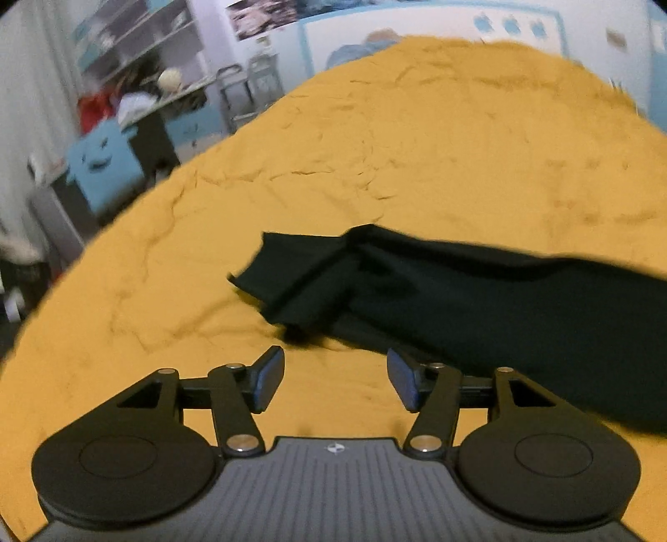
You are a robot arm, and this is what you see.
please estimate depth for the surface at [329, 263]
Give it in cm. 28.6 cm
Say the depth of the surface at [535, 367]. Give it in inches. 7.1 in
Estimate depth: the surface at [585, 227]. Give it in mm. 283 mm
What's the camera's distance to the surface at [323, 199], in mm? 395 mm
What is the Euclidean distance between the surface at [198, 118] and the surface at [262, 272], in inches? 63.9 in
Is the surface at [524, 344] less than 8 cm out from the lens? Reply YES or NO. NO
